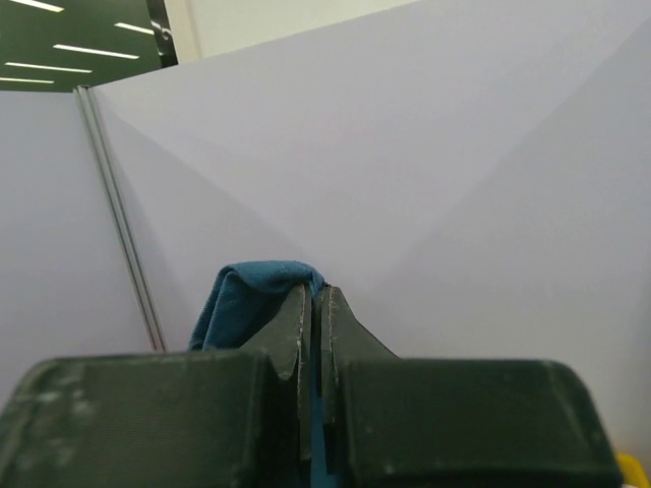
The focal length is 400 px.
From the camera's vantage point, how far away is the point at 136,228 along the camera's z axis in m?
1.060

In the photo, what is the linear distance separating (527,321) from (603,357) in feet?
0.471

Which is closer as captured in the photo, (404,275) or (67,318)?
(404,275)

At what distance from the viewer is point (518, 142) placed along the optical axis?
2.203 ft

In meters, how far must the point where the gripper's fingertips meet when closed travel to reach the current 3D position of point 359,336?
0.059

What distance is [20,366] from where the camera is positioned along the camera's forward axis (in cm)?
83.1

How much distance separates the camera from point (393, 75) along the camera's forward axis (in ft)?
2.331

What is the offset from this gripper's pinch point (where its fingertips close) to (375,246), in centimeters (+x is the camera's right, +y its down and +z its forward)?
(10.4, -1.2, 67.8)

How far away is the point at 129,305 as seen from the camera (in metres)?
1.085

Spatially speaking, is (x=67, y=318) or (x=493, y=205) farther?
(x=67, y=318)

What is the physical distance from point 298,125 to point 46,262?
64.5cm

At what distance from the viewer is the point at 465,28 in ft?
2.120

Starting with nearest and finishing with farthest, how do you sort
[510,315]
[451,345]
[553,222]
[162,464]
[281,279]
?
[162,464] → [281,279] → [553,222] → [510,315] → [451,345]

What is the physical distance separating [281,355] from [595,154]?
0.730 meters

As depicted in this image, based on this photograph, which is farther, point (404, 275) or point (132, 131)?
point (132, 131)

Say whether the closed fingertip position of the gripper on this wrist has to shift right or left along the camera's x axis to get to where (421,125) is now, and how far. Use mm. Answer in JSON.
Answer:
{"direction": "right", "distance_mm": 174}

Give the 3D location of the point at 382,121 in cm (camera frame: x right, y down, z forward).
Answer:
(10.4, -22.8, 74.3)

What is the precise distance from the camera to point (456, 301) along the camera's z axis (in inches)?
31.47

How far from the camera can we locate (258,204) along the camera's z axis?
2.953 feet

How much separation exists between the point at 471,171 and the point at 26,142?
3.056 feet

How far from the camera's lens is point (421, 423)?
3.1cm

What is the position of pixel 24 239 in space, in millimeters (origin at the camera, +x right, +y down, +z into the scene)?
(-651, -9, 850)

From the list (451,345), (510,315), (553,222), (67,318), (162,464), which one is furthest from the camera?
(67,318)

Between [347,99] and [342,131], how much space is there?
61 millimetres

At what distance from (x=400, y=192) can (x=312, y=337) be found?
0.704 meters

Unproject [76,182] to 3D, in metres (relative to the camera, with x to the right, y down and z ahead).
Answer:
(-0.607, -0.148, 0.958)

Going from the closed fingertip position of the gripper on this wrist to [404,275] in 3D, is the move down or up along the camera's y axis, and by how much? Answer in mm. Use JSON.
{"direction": "down", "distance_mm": 47}
